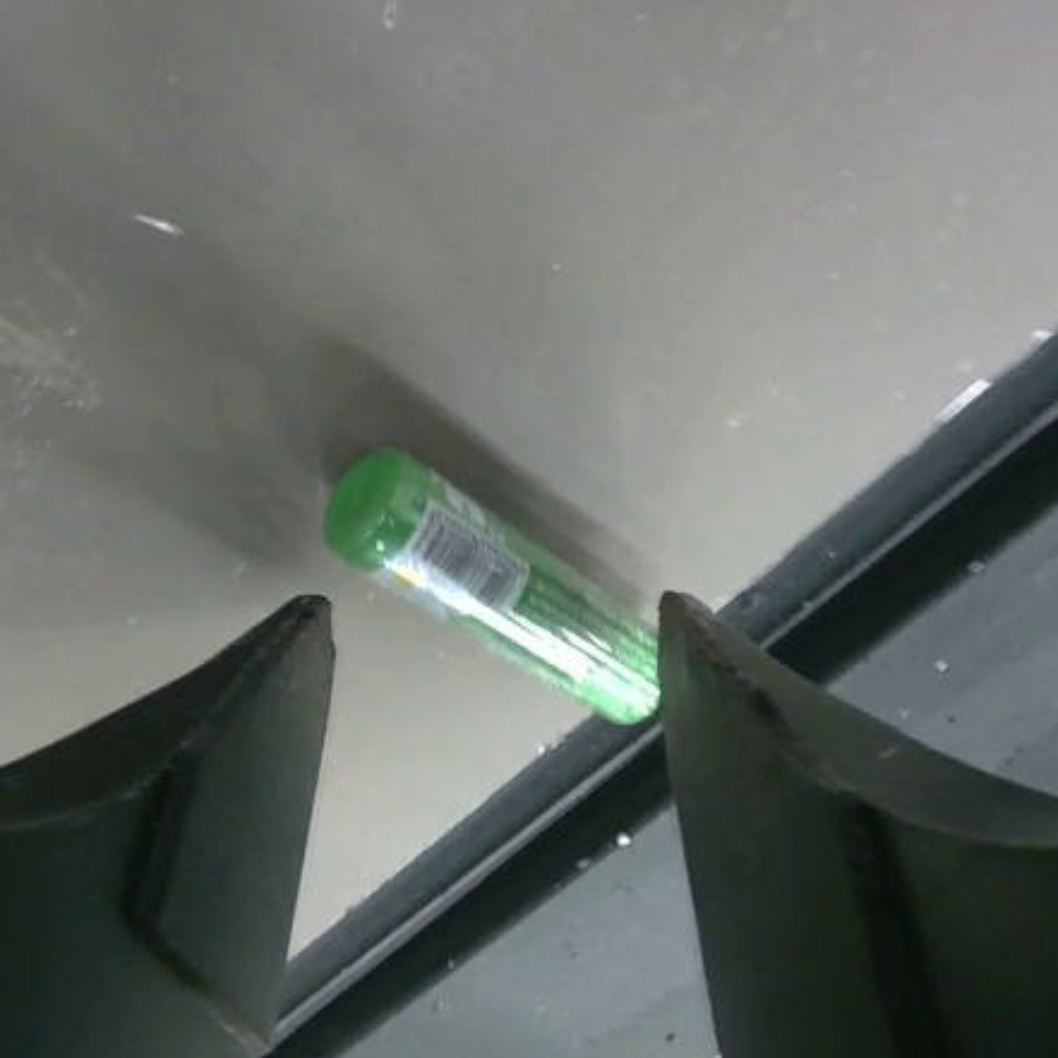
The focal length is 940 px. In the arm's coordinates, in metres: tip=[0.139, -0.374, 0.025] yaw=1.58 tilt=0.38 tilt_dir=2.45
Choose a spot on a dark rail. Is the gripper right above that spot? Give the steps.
Dark rail: at (953, 517)
Spot straight below the gripper: (490, 613)
Gap right in the image ≈ 0.108 m
Gap up in the image ≈ -0.017 m (measured in the arm's xy plane; from this camera angle, the point appears above the landing spot)
Image right, in the arm's axes = (cos(yaw), sin(yaw)) = (cos(1.58), sin(1.58)) = (-0.009, 1.000)
Image up, in the arm's axes = (-sin(yaw), cos(yaw)) = (-1.000, -0.009)
Move = gap right * image right + gap up * image up = 0.108 * (-0.009, 1.000) + (-0.017) * (-1.000, -0.009) = (0.016, 0.108) m
Goal = tip + move = (0.139, -0.374) + (0.016, 0.108) = (0.155, -0.266) m
Distance to move = sqrt(0.016^2 + 0.108^2) = 0.109 m
Lined up (within 0.02 m)? 0.109 >= 0.02, so no
